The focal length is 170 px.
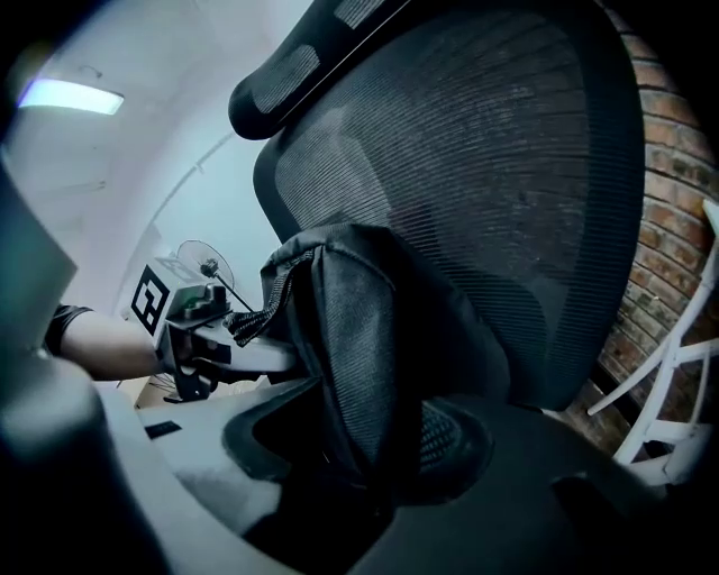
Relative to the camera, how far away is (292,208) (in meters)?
0.29

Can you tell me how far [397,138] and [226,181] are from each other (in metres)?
2.11

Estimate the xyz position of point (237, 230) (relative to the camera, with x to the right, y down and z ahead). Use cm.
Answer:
(-133.8, -63.5, 156.0)

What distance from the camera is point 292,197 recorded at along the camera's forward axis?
0.892ft

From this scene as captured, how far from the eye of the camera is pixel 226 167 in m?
1.26

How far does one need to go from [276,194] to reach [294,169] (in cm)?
8.2

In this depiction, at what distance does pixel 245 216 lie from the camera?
1.52m

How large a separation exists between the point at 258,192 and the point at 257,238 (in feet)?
5.49

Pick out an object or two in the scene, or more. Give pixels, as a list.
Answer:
- strap (253,319)

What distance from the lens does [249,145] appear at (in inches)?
48.37

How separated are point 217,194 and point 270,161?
1.90 meters

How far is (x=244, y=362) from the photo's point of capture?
0.13 meters

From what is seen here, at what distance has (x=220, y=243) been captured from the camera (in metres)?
1.56

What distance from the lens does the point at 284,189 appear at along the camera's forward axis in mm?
276

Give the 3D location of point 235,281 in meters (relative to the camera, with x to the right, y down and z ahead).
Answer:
(-1.508, -0.093, 1.776)
